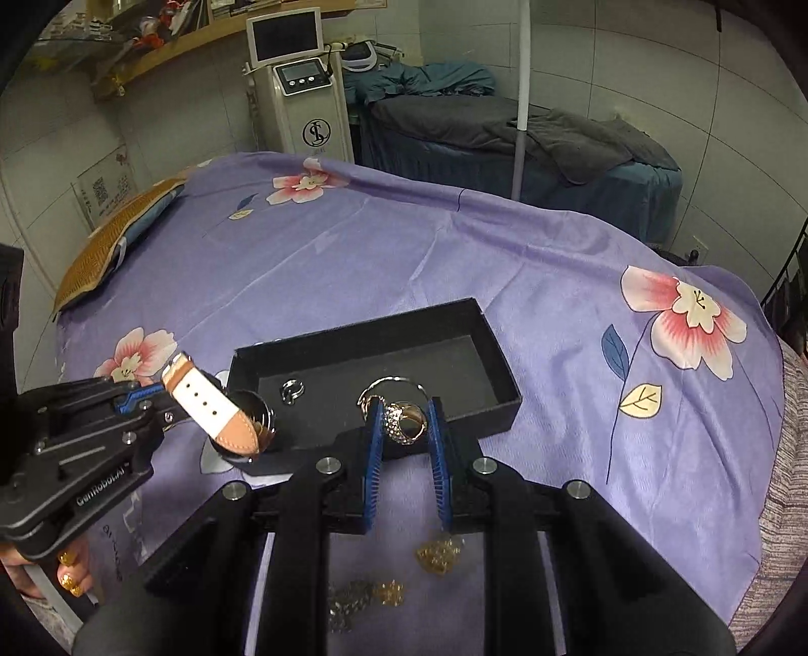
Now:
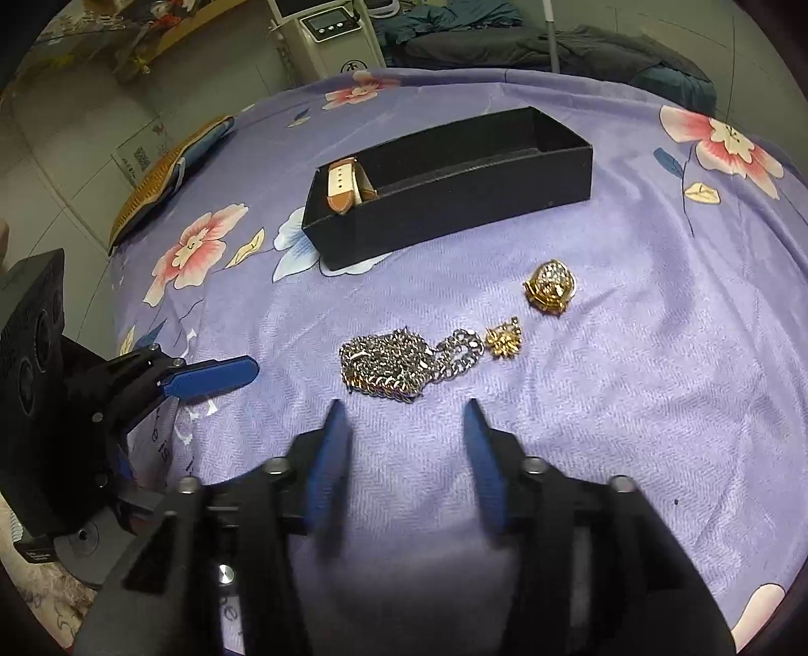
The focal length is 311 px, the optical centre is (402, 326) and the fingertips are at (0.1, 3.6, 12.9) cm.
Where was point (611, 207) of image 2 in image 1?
[530, 444]
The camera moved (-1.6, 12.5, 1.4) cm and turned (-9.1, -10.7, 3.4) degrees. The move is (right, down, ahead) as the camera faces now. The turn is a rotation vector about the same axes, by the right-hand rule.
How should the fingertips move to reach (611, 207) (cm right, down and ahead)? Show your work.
Same point in image 1: (530, 444)
Lens distortion: too large to triangulate
Depth ≈ 16.3 cm
Right of the camera ≈ 14.0 cm
Down from the camera ≈ -8.0 cm
Offset = (right, down, depth) − fingertips = (14.0, -8.0, 16.3) − (0.1, 3.6, 12.9) = (13.9, -11.6, 3.4) cm
Between the fingers? no
